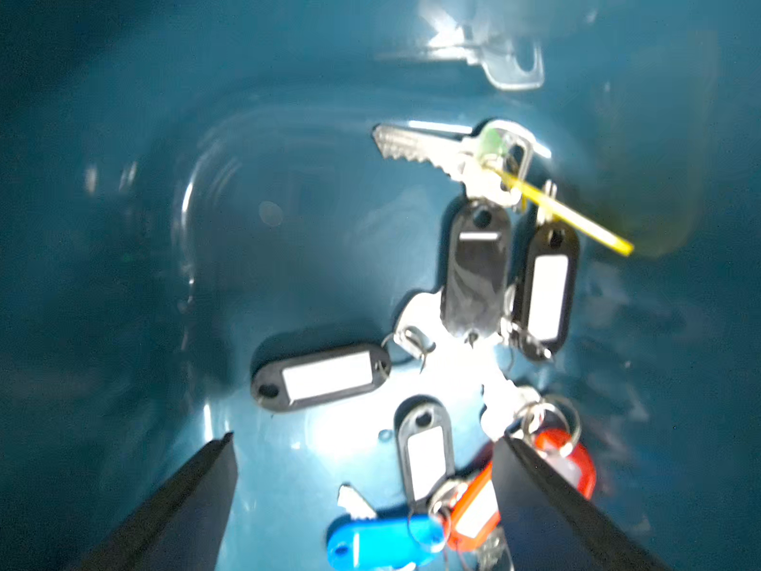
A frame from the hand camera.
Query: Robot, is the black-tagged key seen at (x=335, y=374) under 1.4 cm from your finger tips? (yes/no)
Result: no
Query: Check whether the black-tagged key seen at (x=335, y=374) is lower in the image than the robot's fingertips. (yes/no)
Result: no
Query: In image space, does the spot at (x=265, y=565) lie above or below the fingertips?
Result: below
